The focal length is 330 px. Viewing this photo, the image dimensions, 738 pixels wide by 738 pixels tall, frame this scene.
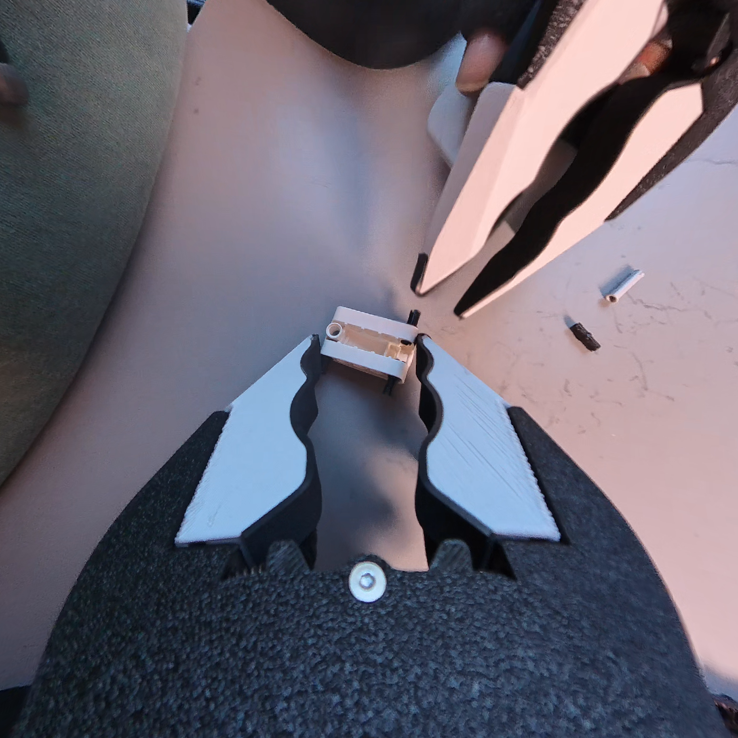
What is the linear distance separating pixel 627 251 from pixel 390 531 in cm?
19.2

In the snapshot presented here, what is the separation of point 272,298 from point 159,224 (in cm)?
6.5

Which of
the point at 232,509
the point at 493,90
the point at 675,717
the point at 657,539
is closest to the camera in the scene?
the point at 675,717

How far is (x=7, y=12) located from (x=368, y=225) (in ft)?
0.439

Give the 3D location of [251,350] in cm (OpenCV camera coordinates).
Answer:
(-5.5, -0.9, 15.3)

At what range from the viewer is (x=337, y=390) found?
0.153 m

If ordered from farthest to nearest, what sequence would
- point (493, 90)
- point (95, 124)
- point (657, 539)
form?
1. point (657, 539)
2. point (95, 124)
3. point (493, 90)

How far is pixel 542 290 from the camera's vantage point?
0.556 ft

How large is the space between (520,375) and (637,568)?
0.112m

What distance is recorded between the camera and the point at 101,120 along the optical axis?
13.0 centimetres

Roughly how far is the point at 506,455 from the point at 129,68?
20.5 centimetres

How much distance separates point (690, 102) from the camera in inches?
4.18

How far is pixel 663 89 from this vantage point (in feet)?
0.328

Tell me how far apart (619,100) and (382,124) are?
112 millimetres

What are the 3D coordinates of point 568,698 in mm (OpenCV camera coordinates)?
(25, 41, 40)

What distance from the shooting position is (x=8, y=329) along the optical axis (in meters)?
0.118

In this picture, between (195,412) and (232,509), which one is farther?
(195,412)

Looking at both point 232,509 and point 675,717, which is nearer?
point 675,717

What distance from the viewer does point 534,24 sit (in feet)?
0.269

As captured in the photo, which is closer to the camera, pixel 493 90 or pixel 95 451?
pixel 493 90

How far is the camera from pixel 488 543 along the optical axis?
6.2cm

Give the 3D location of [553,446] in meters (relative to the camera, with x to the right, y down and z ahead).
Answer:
(0.046, 0.020, 0.081)

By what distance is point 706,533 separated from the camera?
155 mm
